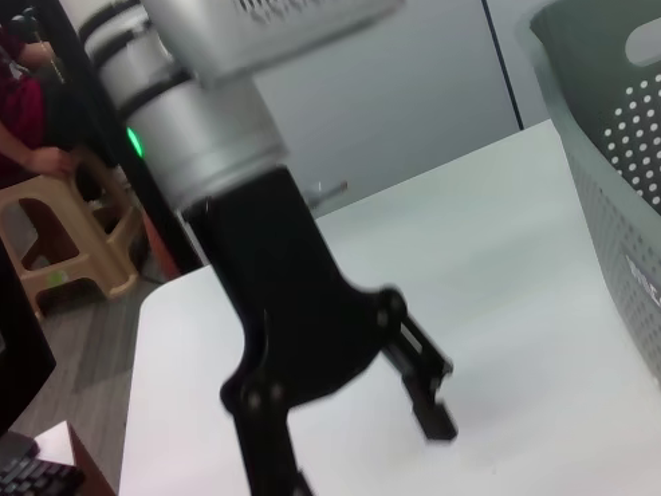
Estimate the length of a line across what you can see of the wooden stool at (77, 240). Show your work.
Physical size ≈ 40.6 cm
Edges: (49, 177), (100, 289)
Size in pixels = √((100 − 49)² + (289 − 177)²) = 123 px
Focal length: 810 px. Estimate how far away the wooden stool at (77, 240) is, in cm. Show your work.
Depth = focal length × physical size ÷ size in pixels = 810 × 40.6 ÷ 123 = 267.4 cm
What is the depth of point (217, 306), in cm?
71.5
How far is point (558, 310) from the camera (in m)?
0.547
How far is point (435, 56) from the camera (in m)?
0.870
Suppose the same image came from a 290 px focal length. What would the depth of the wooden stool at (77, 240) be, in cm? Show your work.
Depth = focal length × physical size ÷ size in pixels = 290 × 40.6 ÷ 123 = 95.7 cm
